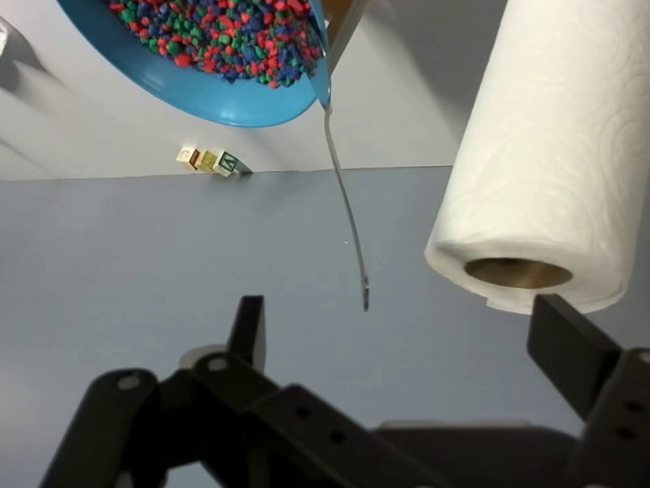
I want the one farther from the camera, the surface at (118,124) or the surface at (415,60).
the surface at (118,124)
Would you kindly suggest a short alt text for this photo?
Robot gripper above a tabletop with assorted items
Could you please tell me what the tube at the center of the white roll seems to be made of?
Brown cardboard
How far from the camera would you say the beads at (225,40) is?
32.9 centimetres
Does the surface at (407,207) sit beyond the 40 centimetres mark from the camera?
yes
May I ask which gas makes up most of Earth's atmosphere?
Nitrogen
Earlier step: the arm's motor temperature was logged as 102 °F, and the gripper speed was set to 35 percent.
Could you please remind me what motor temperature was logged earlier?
102 °F
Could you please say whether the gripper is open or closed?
The gripper is open, with its two fingers spread wide apart.
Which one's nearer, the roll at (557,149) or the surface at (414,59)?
the roll at (557,149)
